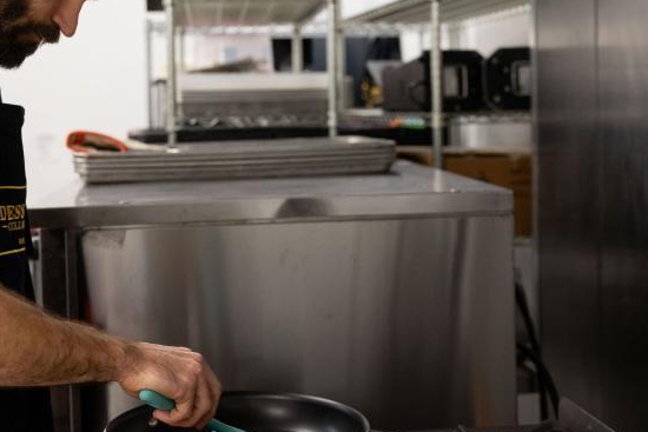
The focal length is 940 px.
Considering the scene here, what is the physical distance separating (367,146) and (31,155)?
12.4 ft

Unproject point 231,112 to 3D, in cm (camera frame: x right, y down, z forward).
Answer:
(-29, -33, 295)

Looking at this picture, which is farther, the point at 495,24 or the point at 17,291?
the point at 495,24

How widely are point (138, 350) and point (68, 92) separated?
14.6 feet

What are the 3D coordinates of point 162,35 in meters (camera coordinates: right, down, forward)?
(-0.88, -0.98, 5.02)

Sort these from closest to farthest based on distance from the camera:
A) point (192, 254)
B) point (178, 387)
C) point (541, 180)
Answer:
point (178, 387) < point (192, 254) < point (541, 180)

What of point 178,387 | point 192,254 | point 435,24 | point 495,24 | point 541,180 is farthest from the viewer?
point 495,24

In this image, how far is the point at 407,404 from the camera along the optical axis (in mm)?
1412

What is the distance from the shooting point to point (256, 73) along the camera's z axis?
2.93m

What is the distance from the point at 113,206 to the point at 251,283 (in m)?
0.22

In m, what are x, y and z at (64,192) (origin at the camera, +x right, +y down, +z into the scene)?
(-0.43, -0.04, 1.54)

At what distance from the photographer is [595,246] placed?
1479mm

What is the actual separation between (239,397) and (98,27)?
4.35 metres

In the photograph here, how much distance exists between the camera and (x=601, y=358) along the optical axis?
4.84 ft

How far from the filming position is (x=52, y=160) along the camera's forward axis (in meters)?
5.11

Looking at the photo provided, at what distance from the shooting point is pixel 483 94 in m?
2.45

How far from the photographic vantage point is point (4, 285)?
3.36 ft

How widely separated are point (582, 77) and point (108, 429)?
36.8 inches

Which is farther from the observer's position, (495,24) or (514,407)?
(495,24)

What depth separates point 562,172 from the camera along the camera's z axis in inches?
62.1

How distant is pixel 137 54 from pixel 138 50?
28 mm

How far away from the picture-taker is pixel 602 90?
1.44 meters

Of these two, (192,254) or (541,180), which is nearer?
(192,254)
